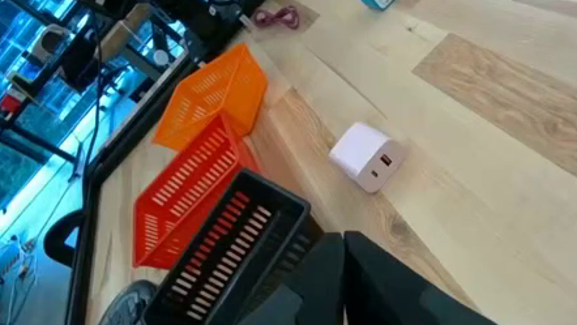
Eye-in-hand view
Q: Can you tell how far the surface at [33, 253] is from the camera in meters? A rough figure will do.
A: 3.78
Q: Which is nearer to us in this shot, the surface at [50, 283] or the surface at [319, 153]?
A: surface at [319, 153]
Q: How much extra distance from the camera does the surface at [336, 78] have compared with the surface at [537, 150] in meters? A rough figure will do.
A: 0.20
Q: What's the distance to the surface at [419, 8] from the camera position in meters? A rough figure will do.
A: 0.41
